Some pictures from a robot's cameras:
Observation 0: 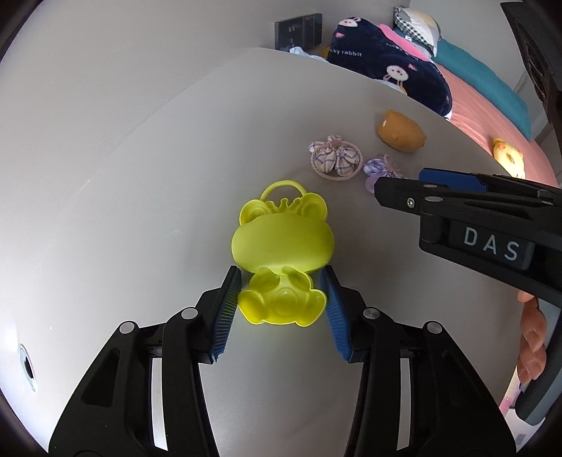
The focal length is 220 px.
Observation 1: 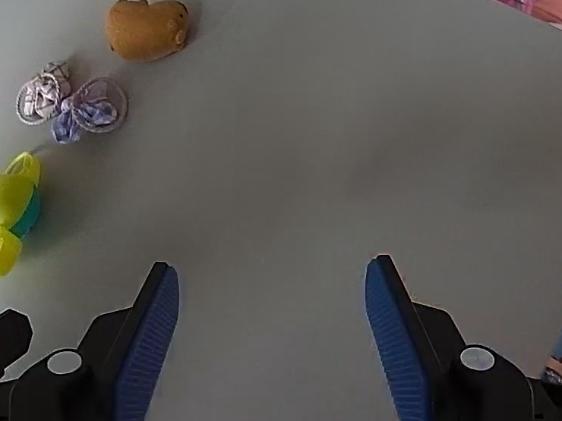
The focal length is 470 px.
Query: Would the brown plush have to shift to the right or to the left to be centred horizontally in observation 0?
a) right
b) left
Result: b
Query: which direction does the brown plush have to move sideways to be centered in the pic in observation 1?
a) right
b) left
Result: a
